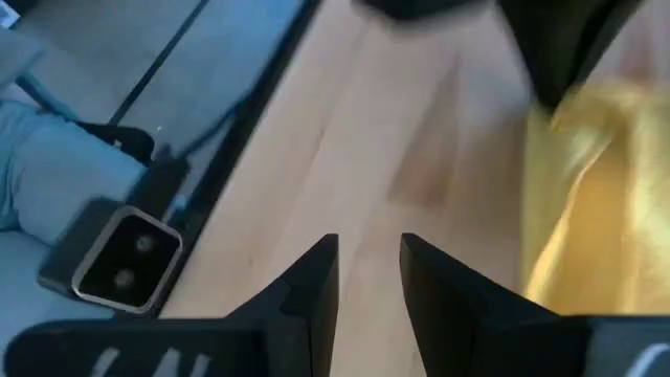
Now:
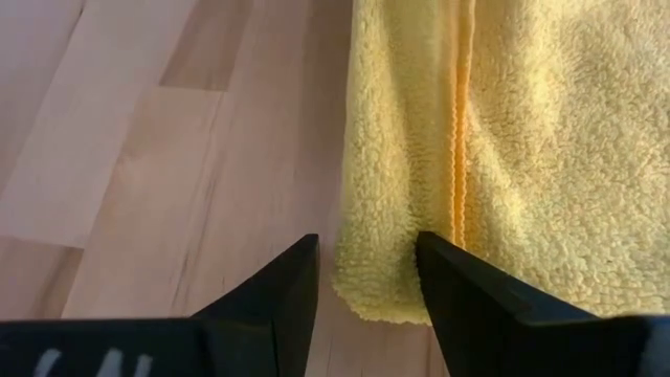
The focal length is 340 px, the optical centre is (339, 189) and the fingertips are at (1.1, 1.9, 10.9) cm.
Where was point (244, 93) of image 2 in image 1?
[451, 214]
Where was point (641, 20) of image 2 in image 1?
out of view
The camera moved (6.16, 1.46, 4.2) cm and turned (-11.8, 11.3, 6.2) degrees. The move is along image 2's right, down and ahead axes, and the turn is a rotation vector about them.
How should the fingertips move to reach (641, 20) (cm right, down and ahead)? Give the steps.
Same point in image 1: out of view, so can't triangulate
Depth ≈ 12.2 cm
Right of the camera = (x − centre x) × depth / focal length = (641 − 339) × 12.2 / 340 = 10.8 cm
Down from the camera = (y − centre y) × depth / focal length = (20 − 189) × 12.2 / 340 = -6.1 cm
Offset = (right, down, depth) − fingertips = (10.8, -6.1, 12.2) − (1.1, 1.9, 10.9) = (9.7, -8.0, 1.3) cm
Between the fingers? no
